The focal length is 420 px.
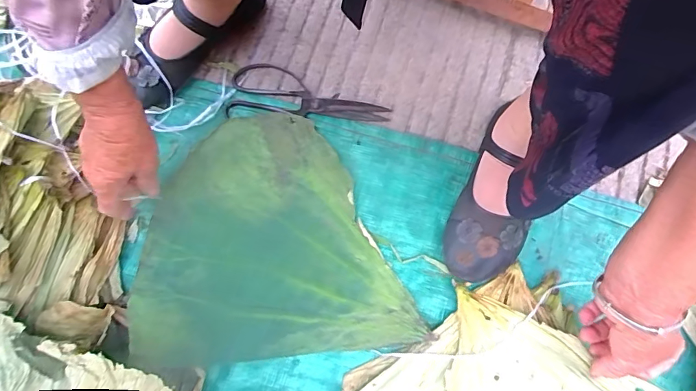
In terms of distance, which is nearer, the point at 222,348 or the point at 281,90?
the point at 222,348

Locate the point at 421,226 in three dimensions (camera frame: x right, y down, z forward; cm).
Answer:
(8.7, 3.7, 50.1)

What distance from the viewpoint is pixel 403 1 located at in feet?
1.90

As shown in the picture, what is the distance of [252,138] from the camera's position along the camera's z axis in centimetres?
51.1

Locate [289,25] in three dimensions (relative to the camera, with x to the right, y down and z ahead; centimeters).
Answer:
(-8.0, -23.1, 57.0)

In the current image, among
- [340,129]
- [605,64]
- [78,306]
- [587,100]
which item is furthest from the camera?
[340,129]

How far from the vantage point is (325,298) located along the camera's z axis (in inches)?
18.95

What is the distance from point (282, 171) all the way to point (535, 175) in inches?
11.67

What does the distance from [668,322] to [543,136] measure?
0.17 metres

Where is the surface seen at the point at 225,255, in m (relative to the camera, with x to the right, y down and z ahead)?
(-0.140, 0.068, 0.477)

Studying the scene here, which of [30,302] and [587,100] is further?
[30,302]

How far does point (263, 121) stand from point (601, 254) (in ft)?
1.43

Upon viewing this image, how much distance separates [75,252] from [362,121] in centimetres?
36.2

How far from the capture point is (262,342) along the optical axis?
0.46 m

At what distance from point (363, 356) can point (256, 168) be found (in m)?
0.25

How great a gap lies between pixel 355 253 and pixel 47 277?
1.099 ft

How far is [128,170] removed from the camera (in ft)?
1.31

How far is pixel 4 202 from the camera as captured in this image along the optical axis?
16.89 inches

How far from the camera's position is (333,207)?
0.50m

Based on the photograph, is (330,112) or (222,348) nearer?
(222,348)

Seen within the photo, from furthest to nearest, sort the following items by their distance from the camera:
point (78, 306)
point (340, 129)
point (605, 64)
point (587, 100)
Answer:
point (340, 129), point (78, 306), point (587, 100), point (605, 64)

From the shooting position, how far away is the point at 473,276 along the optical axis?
1.515 feet

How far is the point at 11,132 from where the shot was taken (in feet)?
1.38
